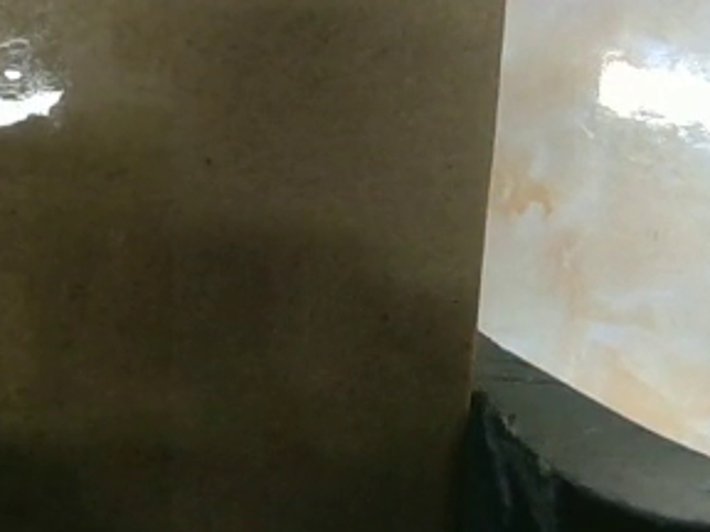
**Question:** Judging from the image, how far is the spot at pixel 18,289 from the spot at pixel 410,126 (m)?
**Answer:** They're about 0.036 m apart.

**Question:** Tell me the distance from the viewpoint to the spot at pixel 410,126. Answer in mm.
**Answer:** About 82 mm.

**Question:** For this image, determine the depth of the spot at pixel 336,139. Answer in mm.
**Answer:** Close to 81 mm.

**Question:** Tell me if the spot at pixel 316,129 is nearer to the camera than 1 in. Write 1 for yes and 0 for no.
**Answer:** 0

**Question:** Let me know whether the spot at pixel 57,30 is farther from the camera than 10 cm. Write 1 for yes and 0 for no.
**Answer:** 0

